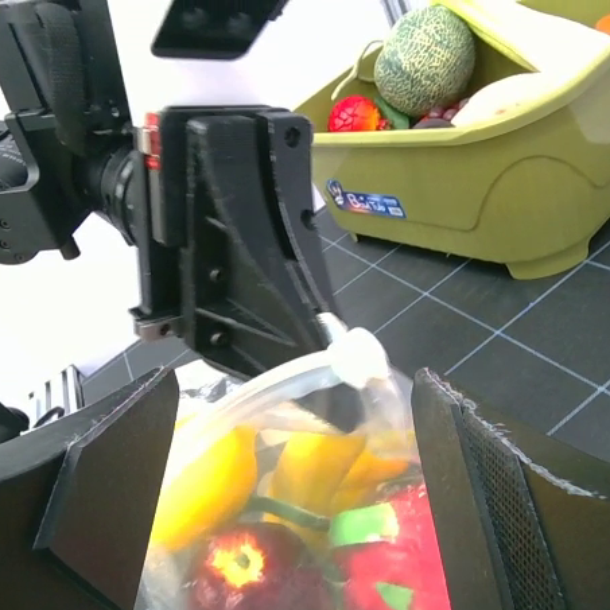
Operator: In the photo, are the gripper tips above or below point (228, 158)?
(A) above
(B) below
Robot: B
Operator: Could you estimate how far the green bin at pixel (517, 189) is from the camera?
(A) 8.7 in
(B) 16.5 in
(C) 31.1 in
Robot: B
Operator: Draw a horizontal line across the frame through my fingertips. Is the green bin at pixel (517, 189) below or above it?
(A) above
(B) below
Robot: A
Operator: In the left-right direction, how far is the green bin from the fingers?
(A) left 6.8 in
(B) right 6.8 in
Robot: B
